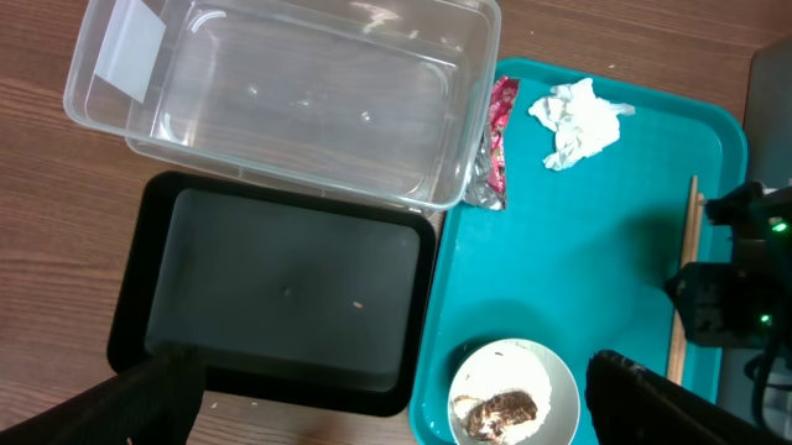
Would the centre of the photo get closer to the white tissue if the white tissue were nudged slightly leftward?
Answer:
yes
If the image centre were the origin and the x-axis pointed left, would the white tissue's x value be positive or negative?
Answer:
negative
